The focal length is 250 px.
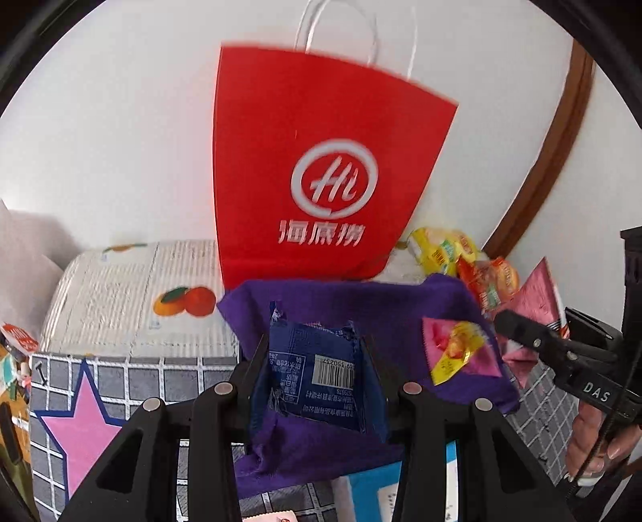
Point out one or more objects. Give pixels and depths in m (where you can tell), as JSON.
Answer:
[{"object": "grey checked tablecloth", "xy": [133, 378], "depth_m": 0.185}, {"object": "purple cloth", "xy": [361, 305], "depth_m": 0.301}, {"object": "pink packet", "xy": [538, 305]}, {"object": "dark blue snack packet", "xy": [317, 378], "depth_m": 0.092}, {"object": "pink star", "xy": [80, 434]}]

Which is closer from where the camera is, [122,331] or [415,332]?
[122,331]

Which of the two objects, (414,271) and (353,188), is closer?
(353,188)

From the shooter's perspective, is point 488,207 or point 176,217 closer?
point 176,217

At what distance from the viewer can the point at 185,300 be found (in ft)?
0.895

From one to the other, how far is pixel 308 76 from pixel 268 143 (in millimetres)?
65

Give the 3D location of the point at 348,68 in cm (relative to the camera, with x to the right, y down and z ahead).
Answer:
(2.5, -16.3, 13.9)

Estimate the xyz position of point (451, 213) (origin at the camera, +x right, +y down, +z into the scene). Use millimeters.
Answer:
(287, -141, 459)

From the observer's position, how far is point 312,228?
0.844ft

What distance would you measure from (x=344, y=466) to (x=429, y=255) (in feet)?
1.144

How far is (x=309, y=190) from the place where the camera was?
0.220 m

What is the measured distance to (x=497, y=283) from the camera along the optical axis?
1.137 feet

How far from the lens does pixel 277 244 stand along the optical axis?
0.264m

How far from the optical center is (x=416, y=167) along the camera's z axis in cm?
22.2

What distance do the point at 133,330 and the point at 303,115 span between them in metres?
0.283

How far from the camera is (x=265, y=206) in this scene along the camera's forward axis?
0.739 feet

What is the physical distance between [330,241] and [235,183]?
0.125 meters

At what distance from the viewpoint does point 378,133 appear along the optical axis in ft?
0.612
